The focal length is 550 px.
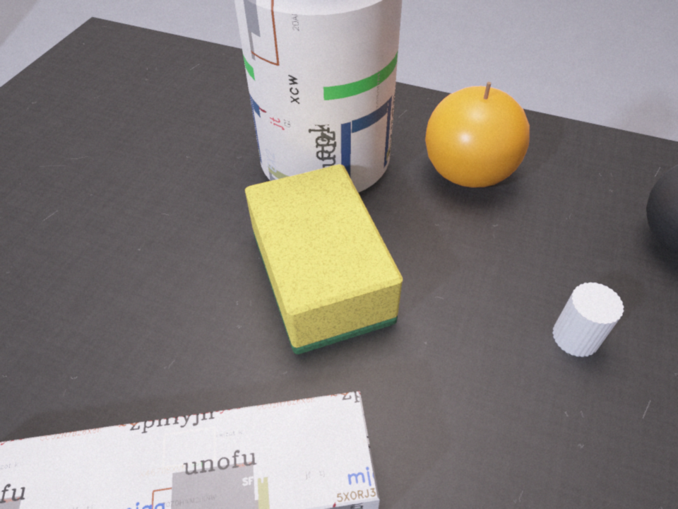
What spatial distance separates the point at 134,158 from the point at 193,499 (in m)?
0.25

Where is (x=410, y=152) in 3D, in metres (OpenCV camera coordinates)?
(0.049, -0.070, 0.377)

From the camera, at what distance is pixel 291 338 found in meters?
0.27

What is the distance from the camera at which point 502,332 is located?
28.7cm

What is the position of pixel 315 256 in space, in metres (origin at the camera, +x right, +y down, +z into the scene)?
(-0.012, 0.001, 0.269)

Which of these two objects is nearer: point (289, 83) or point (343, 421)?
point (343, 421)

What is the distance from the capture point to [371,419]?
0.26 meters

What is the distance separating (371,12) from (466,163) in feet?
0.34

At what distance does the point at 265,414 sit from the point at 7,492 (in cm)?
9.8

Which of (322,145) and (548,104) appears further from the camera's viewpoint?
(548,104)

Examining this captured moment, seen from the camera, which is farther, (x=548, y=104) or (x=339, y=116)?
(x=548, y=104)

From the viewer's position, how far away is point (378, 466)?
0.805ft

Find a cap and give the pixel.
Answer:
[587,319]

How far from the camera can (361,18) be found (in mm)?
256

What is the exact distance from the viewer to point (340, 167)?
12.19 inches

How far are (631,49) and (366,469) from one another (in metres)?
1.87

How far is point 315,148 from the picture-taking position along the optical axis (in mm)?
310

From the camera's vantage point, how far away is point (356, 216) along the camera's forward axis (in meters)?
0.29
